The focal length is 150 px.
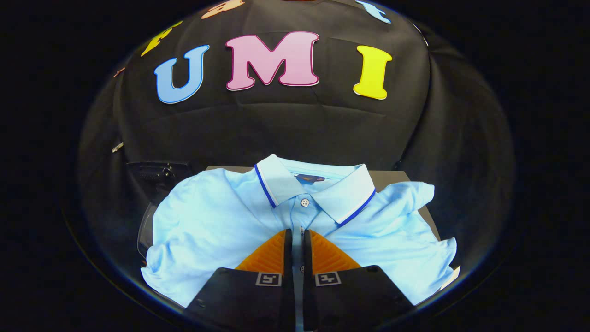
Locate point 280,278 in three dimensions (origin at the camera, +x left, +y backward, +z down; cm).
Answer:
(1.0, -6.2, 6.6)

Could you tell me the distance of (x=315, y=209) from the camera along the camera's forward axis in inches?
6.73

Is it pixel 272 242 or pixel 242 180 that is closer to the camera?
pixel 272 242

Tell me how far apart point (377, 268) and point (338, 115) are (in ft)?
2.025

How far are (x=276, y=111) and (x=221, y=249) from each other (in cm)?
57.1

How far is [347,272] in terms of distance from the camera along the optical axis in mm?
64

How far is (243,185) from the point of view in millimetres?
206

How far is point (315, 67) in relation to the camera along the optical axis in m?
0.425

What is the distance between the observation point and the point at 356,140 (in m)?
0.649

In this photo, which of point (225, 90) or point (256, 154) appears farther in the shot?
point (256, 154)

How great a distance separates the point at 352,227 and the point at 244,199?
0.451ft

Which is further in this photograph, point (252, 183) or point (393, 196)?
point (252, 183)

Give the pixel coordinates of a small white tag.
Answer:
(454, 276)

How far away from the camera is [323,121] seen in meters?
0.591

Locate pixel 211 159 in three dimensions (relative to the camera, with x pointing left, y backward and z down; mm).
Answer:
(450, -687, -77)

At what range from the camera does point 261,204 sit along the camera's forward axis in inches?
7.04

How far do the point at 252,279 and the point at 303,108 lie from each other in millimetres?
609

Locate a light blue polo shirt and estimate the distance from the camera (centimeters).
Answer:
(216, 221), 14.7 centimeters

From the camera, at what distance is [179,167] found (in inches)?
11.05
